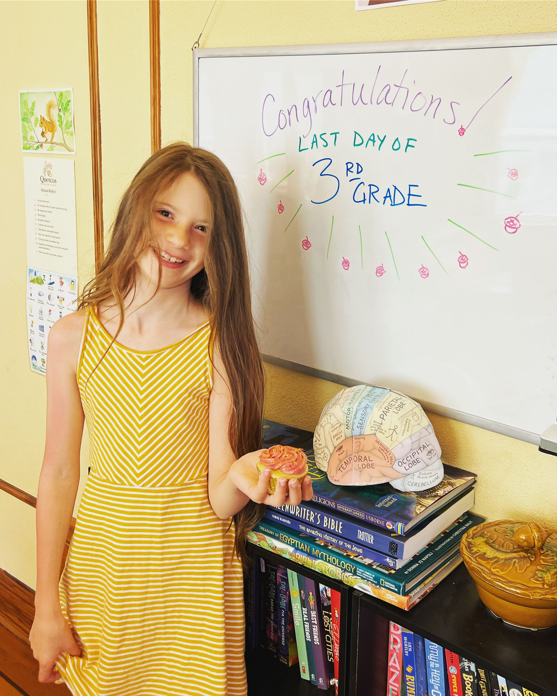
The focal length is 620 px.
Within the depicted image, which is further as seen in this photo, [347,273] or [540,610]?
[347,273]

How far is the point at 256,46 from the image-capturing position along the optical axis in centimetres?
123

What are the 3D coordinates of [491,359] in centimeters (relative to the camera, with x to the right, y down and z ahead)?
(36, 2, 103)

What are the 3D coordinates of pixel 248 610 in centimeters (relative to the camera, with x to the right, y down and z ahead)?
(-6, 53, 123)

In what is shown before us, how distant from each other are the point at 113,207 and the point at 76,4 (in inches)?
20.5

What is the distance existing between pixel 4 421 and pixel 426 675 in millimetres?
1693

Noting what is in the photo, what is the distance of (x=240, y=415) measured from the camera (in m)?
1.09

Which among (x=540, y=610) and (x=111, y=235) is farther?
(x=111, y=235)

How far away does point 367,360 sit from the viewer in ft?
3.93

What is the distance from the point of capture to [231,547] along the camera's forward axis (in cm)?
116

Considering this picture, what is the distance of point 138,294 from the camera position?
1.12m

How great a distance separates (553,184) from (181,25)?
91 cm

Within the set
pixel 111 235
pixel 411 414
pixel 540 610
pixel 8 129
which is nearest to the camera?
pixel 540 610

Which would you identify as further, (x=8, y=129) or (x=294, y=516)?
(x=8, y=129)

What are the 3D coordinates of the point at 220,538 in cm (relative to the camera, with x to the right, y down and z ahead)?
(-11, 35, 113)

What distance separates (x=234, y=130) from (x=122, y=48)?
46cm

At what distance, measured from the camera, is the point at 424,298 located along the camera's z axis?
3.56 ft

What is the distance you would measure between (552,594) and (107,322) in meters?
0.84

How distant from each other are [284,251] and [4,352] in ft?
4.18

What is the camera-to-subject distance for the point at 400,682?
1.01m

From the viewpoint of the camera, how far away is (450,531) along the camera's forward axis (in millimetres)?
1050

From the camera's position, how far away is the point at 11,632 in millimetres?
2041

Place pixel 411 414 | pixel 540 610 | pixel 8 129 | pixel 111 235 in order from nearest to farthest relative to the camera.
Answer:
pixel 540 610
pixel 411 414
pixel 111 235
pixel 8 129
